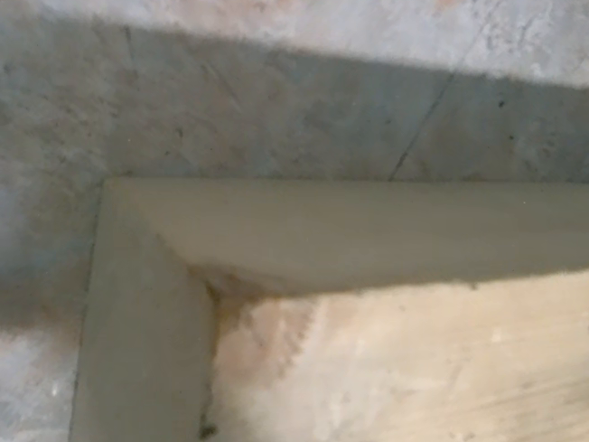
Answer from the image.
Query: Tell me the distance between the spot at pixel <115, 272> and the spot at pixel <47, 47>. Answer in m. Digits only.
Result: 0.033
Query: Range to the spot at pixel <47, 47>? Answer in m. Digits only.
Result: 0.082
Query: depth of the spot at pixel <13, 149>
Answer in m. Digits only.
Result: 0.084
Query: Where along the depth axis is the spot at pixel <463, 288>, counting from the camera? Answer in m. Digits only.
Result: 0.096
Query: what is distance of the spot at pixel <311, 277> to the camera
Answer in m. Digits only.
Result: 0.082
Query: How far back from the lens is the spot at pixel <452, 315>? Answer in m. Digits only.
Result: 0.097
